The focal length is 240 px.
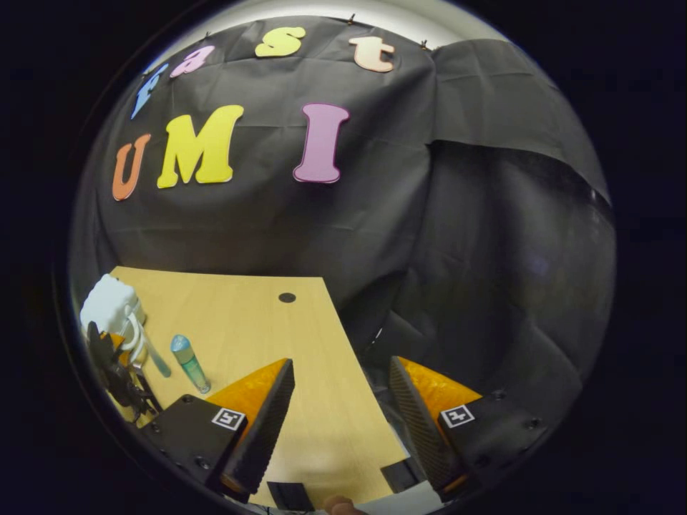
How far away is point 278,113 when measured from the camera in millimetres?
566

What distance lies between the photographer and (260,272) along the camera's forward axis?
79.3 centimetres

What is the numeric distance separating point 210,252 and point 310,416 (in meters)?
0.678

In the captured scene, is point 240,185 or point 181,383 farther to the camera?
point 240,185

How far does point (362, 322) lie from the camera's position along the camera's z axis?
1.050 m

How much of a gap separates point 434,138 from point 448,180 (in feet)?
0.715

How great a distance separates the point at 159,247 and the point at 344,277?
30.23 inches

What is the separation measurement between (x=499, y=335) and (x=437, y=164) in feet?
2.602

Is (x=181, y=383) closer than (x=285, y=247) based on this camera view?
Yes

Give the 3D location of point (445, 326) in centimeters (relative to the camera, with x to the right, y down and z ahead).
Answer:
(43.5, 33.3, 84.3)

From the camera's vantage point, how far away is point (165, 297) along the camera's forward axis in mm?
524

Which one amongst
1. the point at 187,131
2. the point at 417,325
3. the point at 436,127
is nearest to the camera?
the point at 187,131

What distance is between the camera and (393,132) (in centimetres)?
71.4

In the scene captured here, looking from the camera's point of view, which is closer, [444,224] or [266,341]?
[266,341]

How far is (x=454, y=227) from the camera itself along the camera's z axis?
0.784 metres

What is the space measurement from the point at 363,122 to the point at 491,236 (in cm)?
63.8

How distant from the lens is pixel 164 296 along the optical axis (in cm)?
52.8

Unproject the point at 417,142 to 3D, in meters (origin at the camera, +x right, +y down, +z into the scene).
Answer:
(0.299, -0.529, 0.761)

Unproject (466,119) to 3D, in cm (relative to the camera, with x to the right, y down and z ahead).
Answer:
(46.2, -59.3, 58.6)

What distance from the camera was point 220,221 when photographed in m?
0.667

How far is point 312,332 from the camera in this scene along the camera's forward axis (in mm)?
539

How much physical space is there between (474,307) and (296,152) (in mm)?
883

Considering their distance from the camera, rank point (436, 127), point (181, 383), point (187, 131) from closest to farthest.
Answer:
1. point (181, 383)
2. point (187, 131)
3. point (436, 127)
